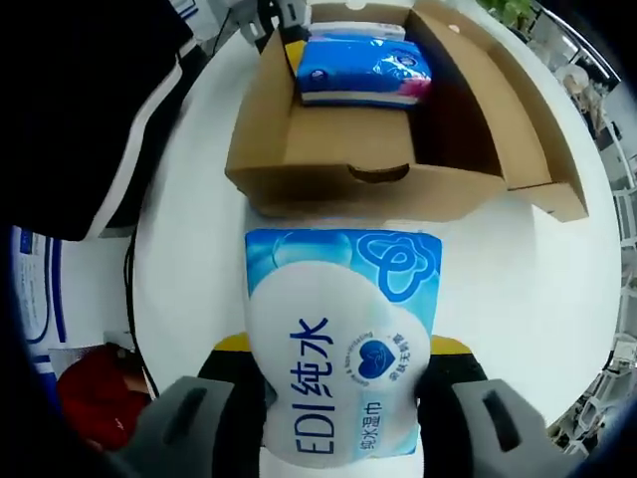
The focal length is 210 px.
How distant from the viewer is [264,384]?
0.07 meters

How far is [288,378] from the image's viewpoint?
6.9 cm

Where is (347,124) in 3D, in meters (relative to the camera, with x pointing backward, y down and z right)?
(-0.194, -0.124, 0.016)

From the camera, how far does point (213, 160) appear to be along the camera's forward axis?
20.2cm

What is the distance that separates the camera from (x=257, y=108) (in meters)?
0.12

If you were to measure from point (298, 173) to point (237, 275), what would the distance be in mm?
127

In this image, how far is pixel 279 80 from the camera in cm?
15.2

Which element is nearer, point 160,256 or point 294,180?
point 294,180

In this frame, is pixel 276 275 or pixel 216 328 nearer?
pixel 276 275

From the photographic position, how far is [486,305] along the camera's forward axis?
0.16 metres

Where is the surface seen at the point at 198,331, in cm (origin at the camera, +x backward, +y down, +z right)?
(-17.4, 9.2, -14.1)

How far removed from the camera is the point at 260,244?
3.39 inches

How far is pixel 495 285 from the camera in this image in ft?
0.54

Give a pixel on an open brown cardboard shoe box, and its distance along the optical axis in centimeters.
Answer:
[368, 119], 19.5 centimeters

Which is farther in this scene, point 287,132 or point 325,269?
point 287,132

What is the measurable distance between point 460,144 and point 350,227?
11.7cm

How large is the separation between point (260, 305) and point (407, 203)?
0.358 feet

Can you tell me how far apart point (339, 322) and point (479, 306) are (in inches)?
6.74
